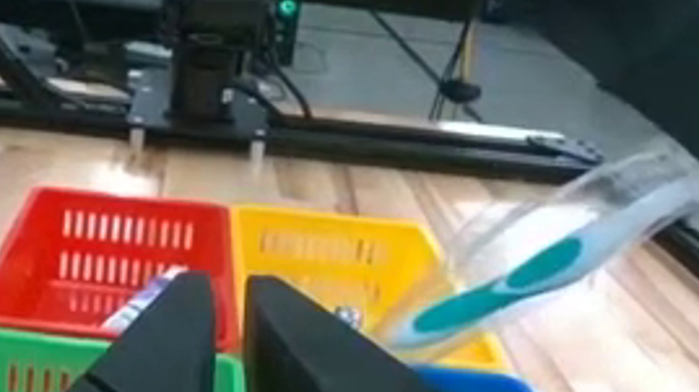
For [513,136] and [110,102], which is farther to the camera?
[513,136]

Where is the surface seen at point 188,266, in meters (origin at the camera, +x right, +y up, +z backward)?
(-0.093, -0.041, -0.479)

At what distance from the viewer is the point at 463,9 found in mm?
1127

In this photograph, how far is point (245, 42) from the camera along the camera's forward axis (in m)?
0.725

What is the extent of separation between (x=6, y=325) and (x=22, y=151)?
0.367 metres

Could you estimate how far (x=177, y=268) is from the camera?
478 millimetres

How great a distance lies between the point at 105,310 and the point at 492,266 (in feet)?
0.894

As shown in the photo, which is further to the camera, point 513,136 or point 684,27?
point 513,136

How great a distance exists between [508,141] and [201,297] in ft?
2.607

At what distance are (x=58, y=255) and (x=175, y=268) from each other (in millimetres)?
68

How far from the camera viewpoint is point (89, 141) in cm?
71.2

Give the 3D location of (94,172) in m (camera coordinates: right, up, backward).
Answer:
(-0.201, 0.018, -0.643)

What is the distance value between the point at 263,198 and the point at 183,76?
150 mm

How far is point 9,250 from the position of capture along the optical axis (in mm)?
387

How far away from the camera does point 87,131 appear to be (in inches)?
28.70

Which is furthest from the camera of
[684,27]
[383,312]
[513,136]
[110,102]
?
[513,136]

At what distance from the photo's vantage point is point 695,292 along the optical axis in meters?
0.635

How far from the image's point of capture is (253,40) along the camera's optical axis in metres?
0.723

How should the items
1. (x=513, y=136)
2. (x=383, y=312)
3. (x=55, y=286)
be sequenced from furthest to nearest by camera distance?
(x=513, y=136)
(x=383, y=312)
(x=55, y=286)

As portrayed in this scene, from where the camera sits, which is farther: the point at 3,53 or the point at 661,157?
the point at 3,53

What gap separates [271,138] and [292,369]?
0.679 metres

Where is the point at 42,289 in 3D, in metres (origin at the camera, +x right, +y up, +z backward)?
(-0.171, -0.053, -0.450)

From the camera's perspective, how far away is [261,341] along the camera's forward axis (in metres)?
0.094
